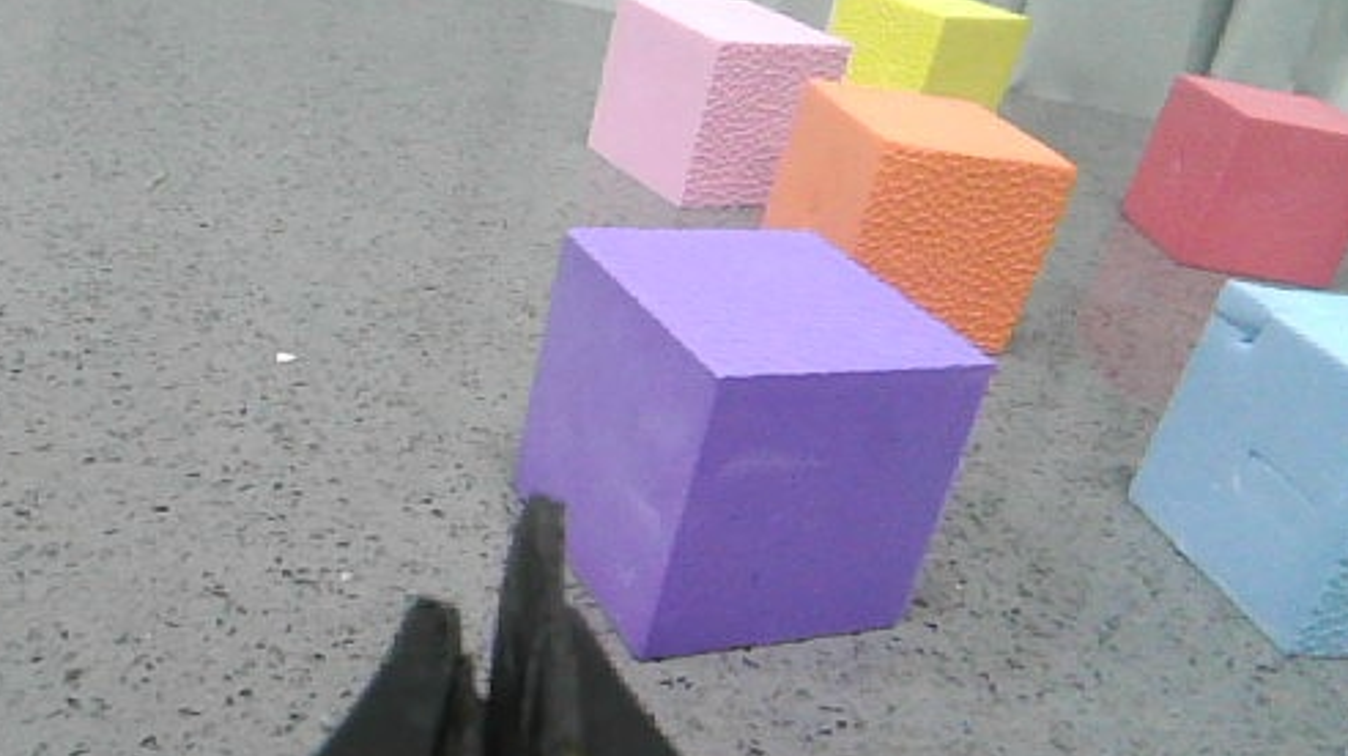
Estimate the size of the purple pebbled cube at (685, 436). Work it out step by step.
Actual span ≈ 8.1 cm
Edge pixels: (530, 403), (945, 491)
Span in pixels = √((945 - 530)² + (491 - 403)²) = 424 px
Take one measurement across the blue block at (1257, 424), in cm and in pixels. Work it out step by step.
Actual span ≈ 7.4 cm
Edge pixels: (1257, 286), (1257, 625)
Span in pixels = 625 - 286 = 339 px
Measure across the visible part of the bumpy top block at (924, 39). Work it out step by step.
Actual span ≈ 8.3 cm
Edge pixels: (832, 22), (1018, 57)
Span in pixels = √((1018 - 832)² + (57 - 22)²) = 189 px
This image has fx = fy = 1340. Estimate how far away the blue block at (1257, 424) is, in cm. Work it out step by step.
Distance from the camera = focal length × actual span / span in pixels = 1340 × 7.4 / 339 = 29.3 cm
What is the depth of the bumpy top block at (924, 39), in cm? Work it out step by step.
Distance from the camera = focal length × actual span / span in pixels = 1340 × 8.3 / 189 = 58.8 cm
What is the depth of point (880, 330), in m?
0.242
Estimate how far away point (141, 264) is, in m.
0.347
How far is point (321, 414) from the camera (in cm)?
29.6
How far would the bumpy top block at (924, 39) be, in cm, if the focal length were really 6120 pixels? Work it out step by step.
Distance from the camera = focal length × actual span / span in pixels = 6120 × 8.3 / 189 = 268.8 cm
